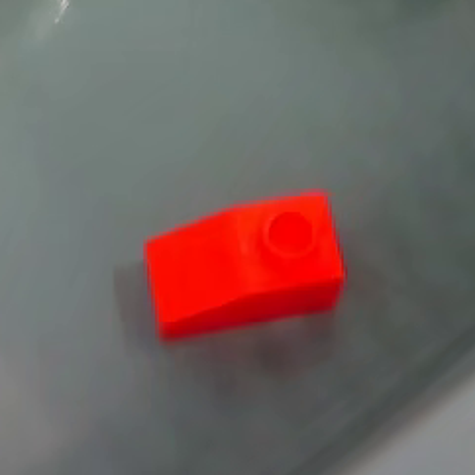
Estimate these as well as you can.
Operator: camera to the red block distance pls
Robot: 193 millimeters.
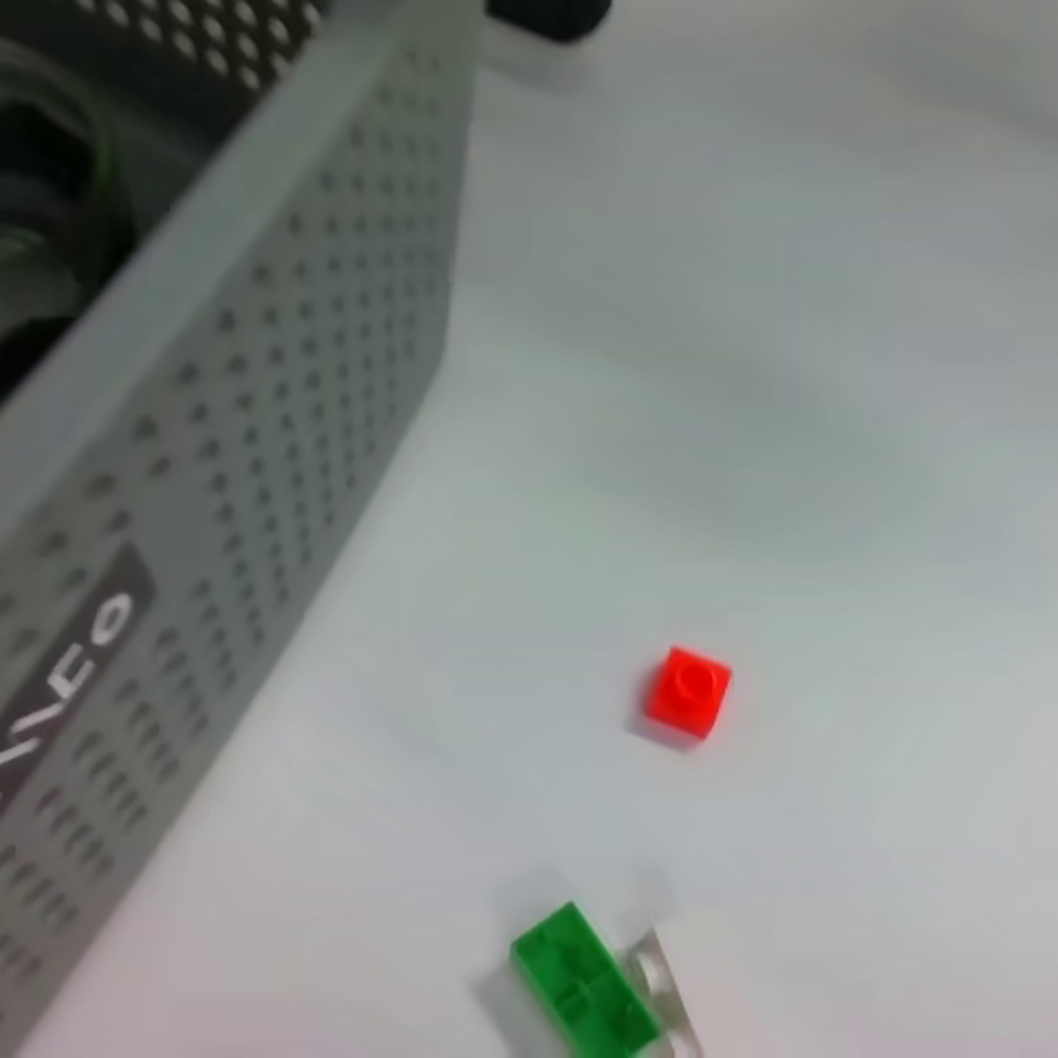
Operator: camera to the red block near [686, 691] distance pls
Robot: 305 millimeters.
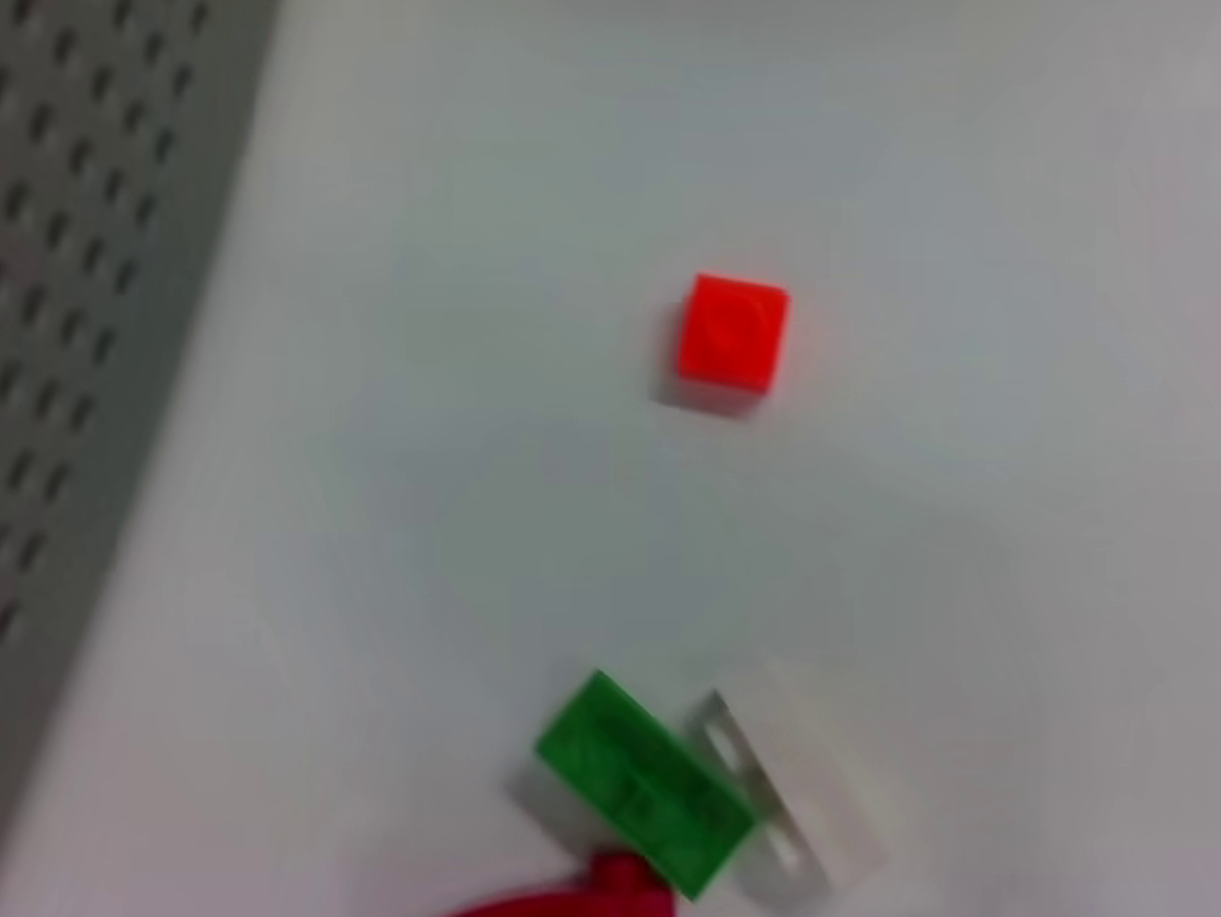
Operator: camera to the red cube distance pls
Robot: 209 millimeters.
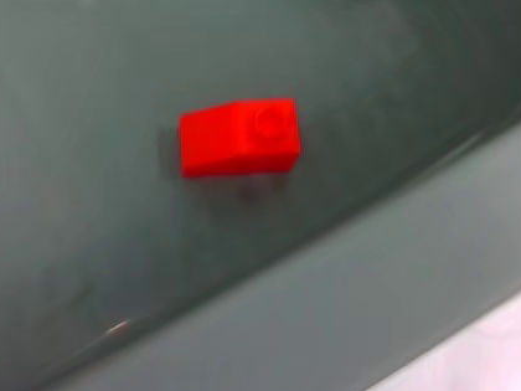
Operator: camera to the red block distance pls
Robot: 197 millimeters.
